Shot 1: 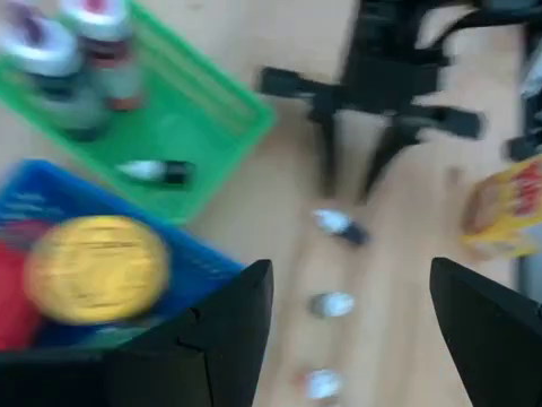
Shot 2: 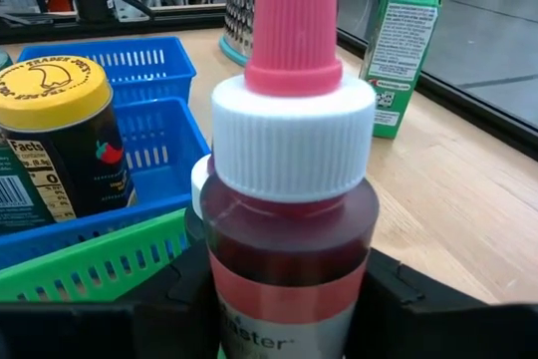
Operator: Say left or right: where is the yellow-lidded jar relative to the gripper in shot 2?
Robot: Left.
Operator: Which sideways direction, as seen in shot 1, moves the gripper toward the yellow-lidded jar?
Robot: Left.
